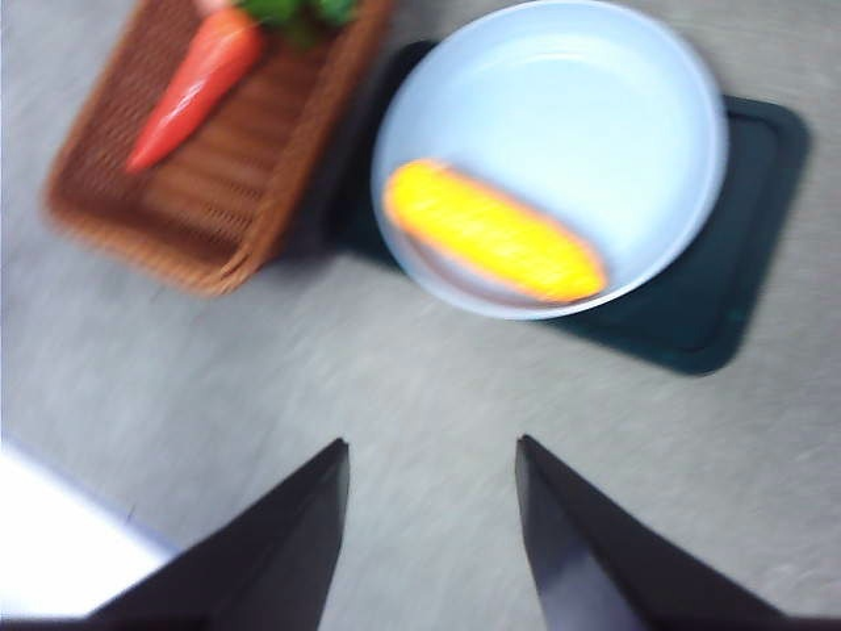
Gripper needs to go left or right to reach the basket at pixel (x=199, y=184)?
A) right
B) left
B

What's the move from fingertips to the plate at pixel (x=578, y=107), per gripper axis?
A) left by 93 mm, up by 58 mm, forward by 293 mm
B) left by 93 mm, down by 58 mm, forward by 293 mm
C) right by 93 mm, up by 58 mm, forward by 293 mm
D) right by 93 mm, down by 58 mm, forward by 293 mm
C

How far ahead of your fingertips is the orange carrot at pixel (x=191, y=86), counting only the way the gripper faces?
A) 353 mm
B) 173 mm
A

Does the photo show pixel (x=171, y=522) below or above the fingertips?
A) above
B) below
B

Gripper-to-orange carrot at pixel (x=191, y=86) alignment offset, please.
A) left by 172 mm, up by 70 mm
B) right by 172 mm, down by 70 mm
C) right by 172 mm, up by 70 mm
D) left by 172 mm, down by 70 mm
A

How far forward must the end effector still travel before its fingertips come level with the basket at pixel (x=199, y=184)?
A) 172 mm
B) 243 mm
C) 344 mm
C

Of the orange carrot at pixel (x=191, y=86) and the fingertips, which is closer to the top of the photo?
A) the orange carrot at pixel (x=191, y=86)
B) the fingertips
A

